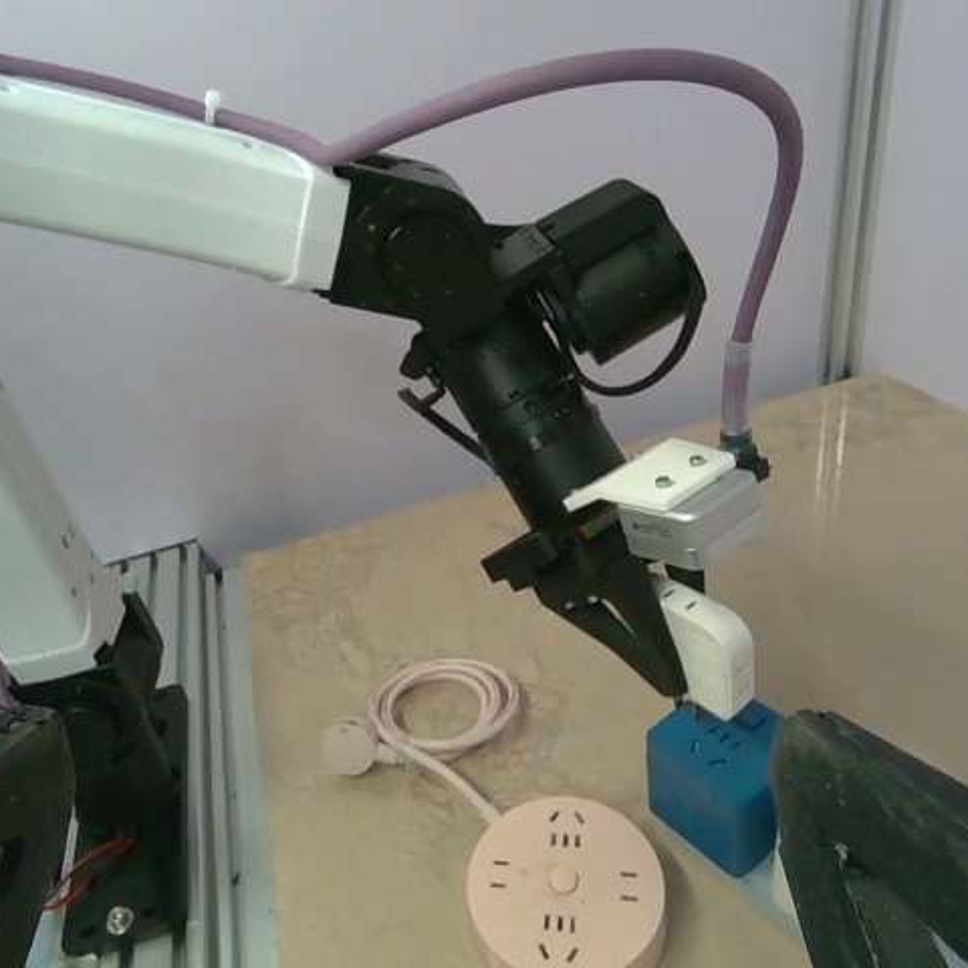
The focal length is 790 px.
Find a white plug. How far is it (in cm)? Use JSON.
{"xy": [710, 636], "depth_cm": 33.9}
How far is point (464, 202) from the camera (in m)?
0.329
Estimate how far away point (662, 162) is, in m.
0.734
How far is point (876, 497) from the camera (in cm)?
66.3
